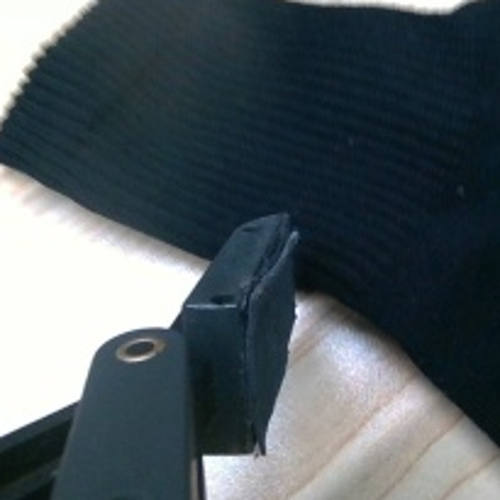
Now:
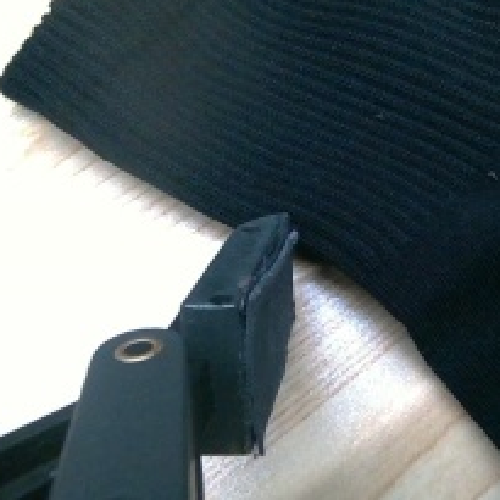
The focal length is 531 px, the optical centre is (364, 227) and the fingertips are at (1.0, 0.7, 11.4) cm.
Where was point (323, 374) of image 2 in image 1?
[320, 386]
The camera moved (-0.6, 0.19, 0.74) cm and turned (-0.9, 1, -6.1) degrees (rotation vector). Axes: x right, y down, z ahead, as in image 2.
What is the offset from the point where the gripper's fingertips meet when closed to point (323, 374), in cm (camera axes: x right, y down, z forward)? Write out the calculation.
Match in image 1: (320, 386)
Lens distortion: small
With the camera's turn undone = (320, 386) rotated by (0.9, -1, 6.1) degrees = (295, 371)
Disparity in x = 295 - 323 = -28 px
Pixels from centre = 295 - 364 = -69 px
Depth = (focal length × move right - pixels from centre × move ahead) / disparity = (531 × (-0.6) - (-69) × 0.74) / (-28) = (-318.6 - (-51.06)) / (-28) = -267.54 / (-28) = 9.6 cm
Right of the camera = (x - centre x) × depth / focal length = (323 - 364) × 9.6 / 531 = -0.7 cm
Down from the camera = (y - centre y) × depth / focal length = (374 - 227) × 9.6 / 531 = 2.7 cm
Offset = (right, down, depth) - fingertips = (-0.7, 2.7, 9.6) - (1.0, 0.7, 11.4) = (-1.7, 2.0, -1.8) cm
Is that point where the fingertips would close? maybe
